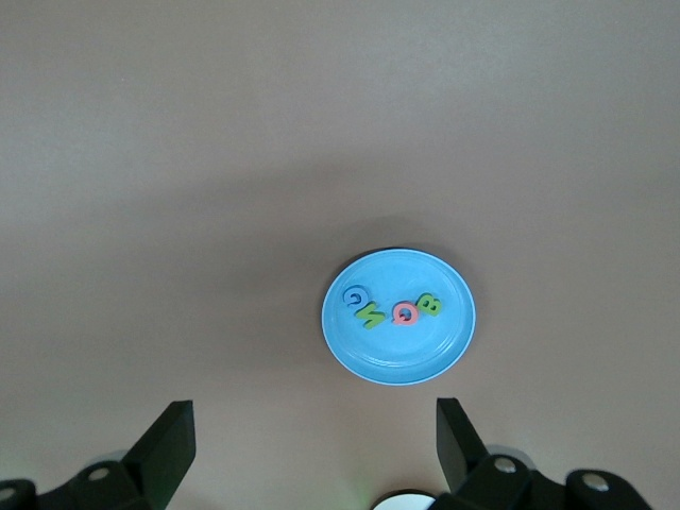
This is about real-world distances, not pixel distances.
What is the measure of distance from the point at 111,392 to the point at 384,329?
435 millimetres

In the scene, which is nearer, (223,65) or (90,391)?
(223,65)

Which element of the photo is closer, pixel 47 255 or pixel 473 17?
pixel 473 17

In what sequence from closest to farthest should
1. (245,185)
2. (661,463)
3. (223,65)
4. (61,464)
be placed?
(223,65) → (245,185) → (661,463) → (61,464)

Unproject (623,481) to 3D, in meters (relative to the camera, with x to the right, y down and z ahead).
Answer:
(0.066, 0.053, 0.095)

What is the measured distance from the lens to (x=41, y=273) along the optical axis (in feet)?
1.86

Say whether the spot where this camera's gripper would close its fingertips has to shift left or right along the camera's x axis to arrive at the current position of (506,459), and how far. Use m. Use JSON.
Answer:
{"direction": "right", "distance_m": 0.053}

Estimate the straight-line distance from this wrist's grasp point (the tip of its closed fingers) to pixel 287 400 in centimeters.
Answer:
48.3

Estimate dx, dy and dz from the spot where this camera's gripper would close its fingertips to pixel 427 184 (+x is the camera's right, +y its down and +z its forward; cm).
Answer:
(11.4, -14.7, 33.4)

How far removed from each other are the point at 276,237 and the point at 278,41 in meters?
0.23

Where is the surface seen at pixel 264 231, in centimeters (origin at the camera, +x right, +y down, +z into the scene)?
(-10.1, -3.3, 52.9)

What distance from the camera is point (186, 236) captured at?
1.763 ft

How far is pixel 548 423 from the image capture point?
603mm

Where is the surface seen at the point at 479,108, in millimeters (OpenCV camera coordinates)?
(156, -168, 465)

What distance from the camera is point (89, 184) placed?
0.52m

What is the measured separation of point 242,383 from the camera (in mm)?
610

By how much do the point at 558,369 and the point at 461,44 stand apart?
0.44 meters

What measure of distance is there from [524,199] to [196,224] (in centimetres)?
41.2

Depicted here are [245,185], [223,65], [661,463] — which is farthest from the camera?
[661,463]

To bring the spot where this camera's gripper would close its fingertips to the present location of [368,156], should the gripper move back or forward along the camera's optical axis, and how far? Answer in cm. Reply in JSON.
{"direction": "forward", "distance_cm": 32.7}

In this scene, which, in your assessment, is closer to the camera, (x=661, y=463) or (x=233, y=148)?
(x=233, y=148)

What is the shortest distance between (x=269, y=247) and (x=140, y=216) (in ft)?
0.56

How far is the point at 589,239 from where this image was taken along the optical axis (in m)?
0.51

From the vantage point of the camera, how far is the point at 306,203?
0.51 metres

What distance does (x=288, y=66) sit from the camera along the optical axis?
1.516 feet

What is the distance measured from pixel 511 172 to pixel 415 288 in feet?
0.60

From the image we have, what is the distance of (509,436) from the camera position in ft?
2.02
